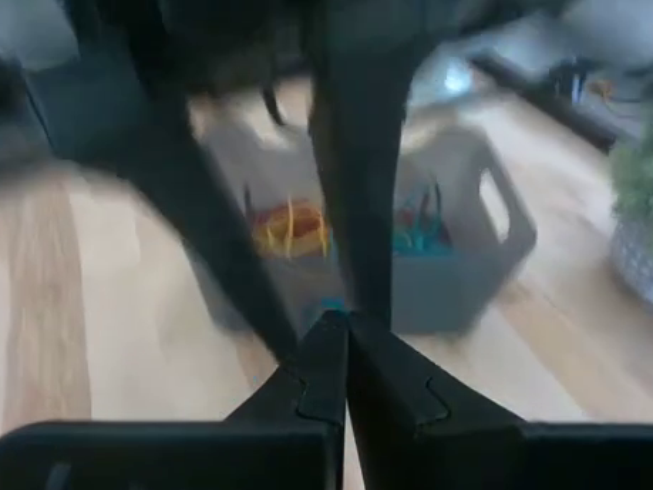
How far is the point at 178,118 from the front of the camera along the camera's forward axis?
9.0 cm

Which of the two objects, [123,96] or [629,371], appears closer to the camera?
[123,96]

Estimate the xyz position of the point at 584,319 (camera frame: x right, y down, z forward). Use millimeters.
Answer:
(174, 51, 321)

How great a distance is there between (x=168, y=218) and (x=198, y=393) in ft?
0.623

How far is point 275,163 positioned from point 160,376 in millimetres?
177

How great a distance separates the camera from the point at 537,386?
28.2cm

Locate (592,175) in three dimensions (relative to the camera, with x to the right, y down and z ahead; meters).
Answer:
(0.249, -0.065, 0.447)

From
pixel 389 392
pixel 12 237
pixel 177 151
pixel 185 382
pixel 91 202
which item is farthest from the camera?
pixel 91 202

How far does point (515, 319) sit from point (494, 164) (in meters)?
0.105

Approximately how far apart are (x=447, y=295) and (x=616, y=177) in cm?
15.1

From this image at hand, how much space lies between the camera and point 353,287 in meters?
0.111

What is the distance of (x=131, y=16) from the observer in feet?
0.297

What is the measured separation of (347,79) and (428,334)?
9.11 inches

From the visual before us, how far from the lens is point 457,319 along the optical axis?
287 mm

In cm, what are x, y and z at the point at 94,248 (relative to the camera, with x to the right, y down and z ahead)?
(-17.5, 0.3, 33.9)

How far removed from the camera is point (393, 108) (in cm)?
10.0

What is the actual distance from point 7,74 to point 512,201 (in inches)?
10.15

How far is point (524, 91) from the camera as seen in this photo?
1.796 feet

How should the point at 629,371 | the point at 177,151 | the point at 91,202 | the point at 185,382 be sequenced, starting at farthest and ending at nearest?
1. the point at 91,202
2. the point at 629,371
3. the point at 185,382
4. the point at 177,151

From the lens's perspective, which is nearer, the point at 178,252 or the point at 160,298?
the point at 160,298

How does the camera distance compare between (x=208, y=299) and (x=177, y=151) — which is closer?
(x=177, y=151)

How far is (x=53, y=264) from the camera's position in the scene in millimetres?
325

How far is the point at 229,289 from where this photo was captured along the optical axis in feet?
0.348
